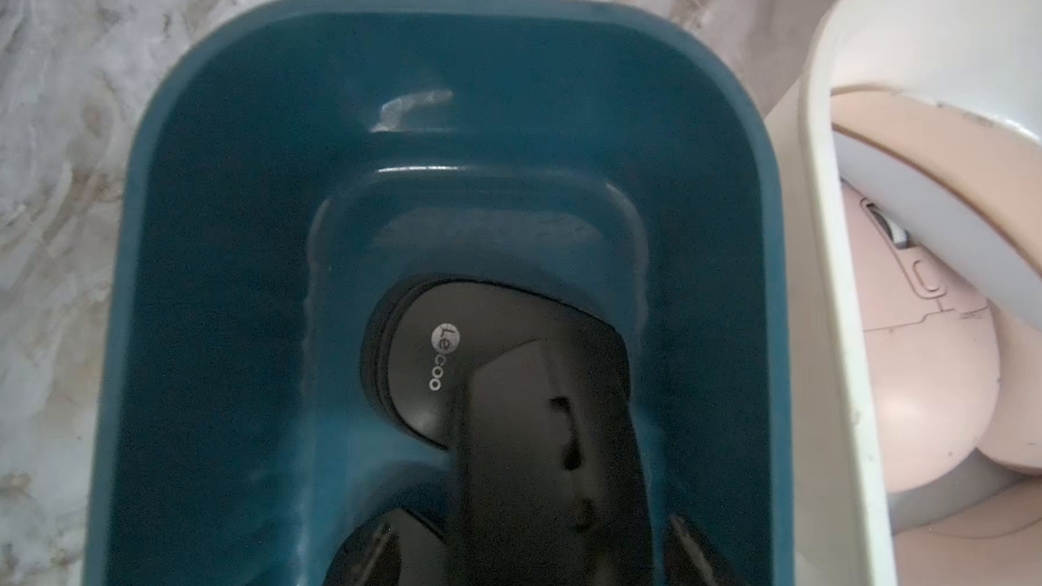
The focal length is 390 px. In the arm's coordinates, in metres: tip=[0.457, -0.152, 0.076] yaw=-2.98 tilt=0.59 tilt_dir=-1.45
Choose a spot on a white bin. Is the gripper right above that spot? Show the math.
White bin: pixel (967, 32)
Where the gripper would land: (524, 541)
Gap right in the picture ≈ 0.136 m
Gap up in the picture ≈ 0.135 m
Picture right, in the arm's axes = (cos(yaw), sin(yaw)) = (cos(-2.98), sin(-2.98)) = (-0.987, -0.161)
Picture up, in the arm's axes = (-sin(yaw), cos(yaw)) = (0.161, -0.987)
Move = gap right × picture right + gap up × picture up = 0.136 × (-0.987, -0.161) + 0.135 × (0.161, -0.987) = (-0.112, -0.155) m
Goal = tip + move = (0.457, -0.152) + (-0.112, -0.155) = (0.345, -0.307) m
Length of the move = √((-0.112)² + (-0.155)²) = 0.191 m
Lined up (within 0.02 m)? 0.191 ≥ 0.02, so no
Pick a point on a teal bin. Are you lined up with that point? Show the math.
Teal bin: pixel (373, 139)
Where the gripper would land: (524, 541)
Gap right in the picture ≈ -0.053 m
Gap up in the picture ≈ 0.117 m
Picture right, in the arm's axes = (cos(yaw), sin(yaw)) = (cos(-2.98), sin(-2.98)) = (-0.987, -0.161)
Picture up, in the arm's axes = (-sin(yaw), cos(yaw)) = (0.161, -0.987)
Move = gap right × picture right + gap up × picture up = -0.053 × (-0.987, -0.161) + 0.117 × (0.161, -0.987) = (0.071, -0.107) m
Goal = tip + move = (0.457, -0.152) + (0.071, -0.107) = (0.528, -0.259) m
Length of the move = √(0.071² + (-0.107)²) = 0.128 m
Lined up (within 0.02 m)? 0.128 ≥ 0.02, so no
